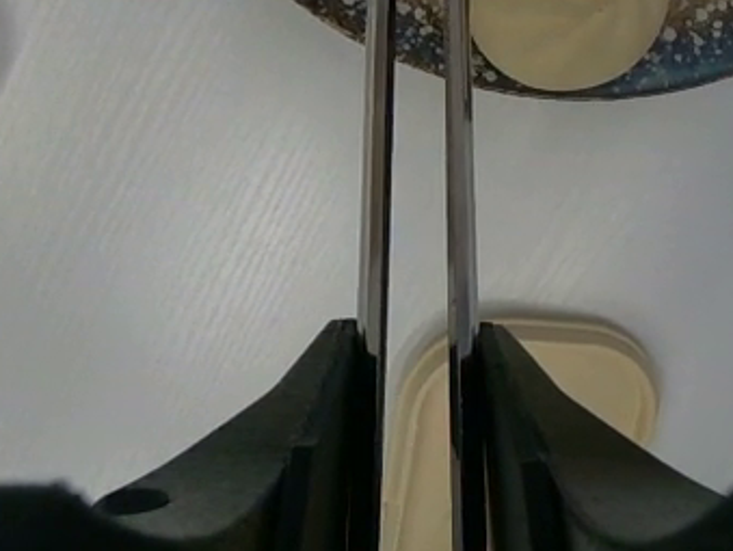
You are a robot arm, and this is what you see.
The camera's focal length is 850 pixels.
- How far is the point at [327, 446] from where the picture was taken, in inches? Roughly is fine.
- 4in
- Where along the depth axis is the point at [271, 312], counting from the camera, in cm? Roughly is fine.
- 31cm
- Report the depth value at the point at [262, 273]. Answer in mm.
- 303mm
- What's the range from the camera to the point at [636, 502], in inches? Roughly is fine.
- 3in
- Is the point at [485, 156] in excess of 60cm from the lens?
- no
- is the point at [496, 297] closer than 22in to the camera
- yes
